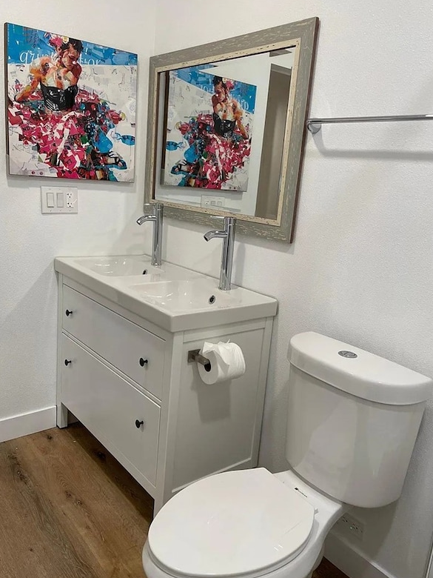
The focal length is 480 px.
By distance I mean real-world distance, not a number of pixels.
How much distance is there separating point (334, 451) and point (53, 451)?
1347 millimetres

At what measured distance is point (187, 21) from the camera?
2083mm

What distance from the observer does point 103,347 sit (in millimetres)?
1904

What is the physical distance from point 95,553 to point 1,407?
0.87 m

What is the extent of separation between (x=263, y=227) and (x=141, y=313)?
1.83 feet

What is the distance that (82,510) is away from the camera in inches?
70.8

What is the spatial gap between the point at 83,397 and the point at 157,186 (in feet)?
3.36

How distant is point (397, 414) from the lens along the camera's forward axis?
1262mm

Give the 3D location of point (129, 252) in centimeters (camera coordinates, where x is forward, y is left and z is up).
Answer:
(244, 44, 18)

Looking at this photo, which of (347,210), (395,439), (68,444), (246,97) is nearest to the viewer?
(395,439)

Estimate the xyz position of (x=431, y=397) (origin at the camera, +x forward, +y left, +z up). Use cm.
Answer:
(136, -61, -30)

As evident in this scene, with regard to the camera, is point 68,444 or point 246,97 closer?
point 246,97

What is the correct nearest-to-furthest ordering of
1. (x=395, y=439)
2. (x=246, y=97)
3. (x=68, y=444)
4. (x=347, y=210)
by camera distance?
(x=395, y=439)
(x=347, y=210)
(x=246, y=97)
(x=68, y=444)

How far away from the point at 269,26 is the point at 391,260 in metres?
0.96

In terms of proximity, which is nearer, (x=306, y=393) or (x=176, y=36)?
(x=306, y=393)

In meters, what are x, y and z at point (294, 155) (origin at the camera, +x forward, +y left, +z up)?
(1.66, -0.27, 0.46)

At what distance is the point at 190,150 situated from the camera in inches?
83.7

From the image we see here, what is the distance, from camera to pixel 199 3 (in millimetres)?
2012

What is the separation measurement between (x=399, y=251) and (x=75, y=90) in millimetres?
1501

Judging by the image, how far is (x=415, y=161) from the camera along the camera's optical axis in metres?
1.34

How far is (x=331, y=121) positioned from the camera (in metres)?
1.49

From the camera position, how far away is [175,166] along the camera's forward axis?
222cm
